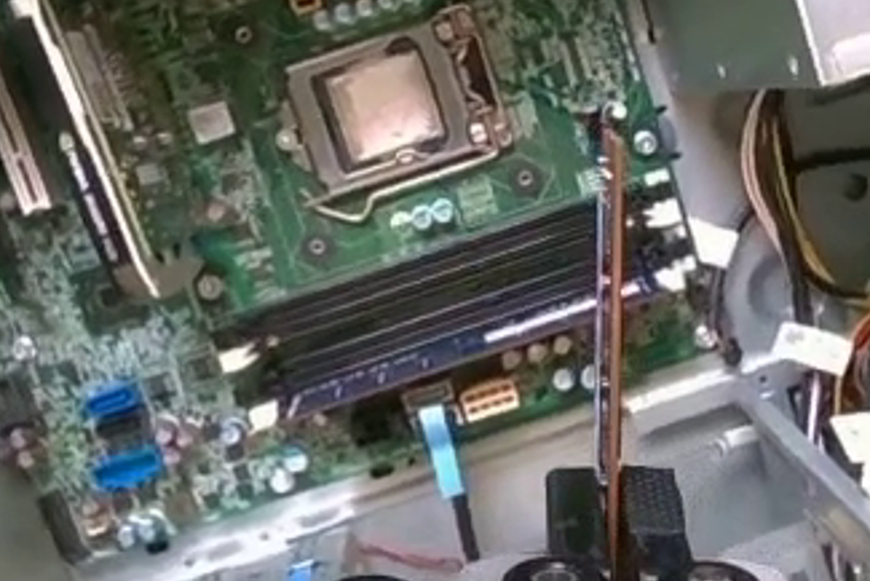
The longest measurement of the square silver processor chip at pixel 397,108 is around 0.070 m.
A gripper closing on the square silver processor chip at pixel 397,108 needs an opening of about 0.049 m.
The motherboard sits 0.356 m from the camera.
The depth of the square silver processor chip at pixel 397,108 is 0.355 m.
